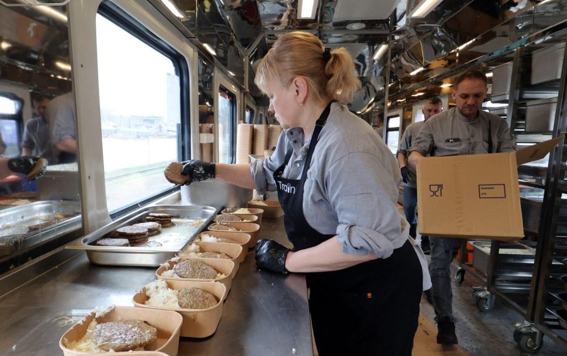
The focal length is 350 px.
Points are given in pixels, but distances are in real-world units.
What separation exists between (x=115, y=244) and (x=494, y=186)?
2066 millimetres

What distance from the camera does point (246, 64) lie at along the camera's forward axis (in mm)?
4698

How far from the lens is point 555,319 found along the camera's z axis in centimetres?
264

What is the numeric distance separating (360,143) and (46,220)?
1269mm

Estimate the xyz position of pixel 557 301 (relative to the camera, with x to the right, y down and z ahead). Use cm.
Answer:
(210, 95, 271)

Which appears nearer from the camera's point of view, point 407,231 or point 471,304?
point 407,231

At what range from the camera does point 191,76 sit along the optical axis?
312 centimetres

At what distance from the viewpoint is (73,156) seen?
1.53 metres

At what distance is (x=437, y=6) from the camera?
3.35m

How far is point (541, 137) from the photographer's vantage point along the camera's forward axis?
3141mm

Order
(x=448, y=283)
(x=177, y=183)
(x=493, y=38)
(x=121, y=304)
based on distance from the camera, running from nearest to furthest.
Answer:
(x=121, y=304), (x=177, y=183), (x=448, y=283), (x=493, y=38)

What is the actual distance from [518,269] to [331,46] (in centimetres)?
315

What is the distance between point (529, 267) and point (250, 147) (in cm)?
284

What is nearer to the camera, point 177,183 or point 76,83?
point 76,83

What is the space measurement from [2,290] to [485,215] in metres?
2.36

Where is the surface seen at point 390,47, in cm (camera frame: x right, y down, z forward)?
(133, -162, 446)

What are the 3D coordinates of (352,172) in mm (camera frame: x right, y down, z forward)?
(206, -16, 1054)

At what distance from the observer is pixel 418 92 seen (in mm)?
5512

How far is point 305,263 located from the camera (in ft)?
4.02

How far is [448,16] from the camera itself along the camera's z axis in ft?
11.8

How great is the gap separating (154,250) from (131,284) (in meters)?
0.16

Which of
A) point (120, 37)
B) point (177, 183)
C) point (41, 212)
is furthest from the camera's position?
point (120, 37)
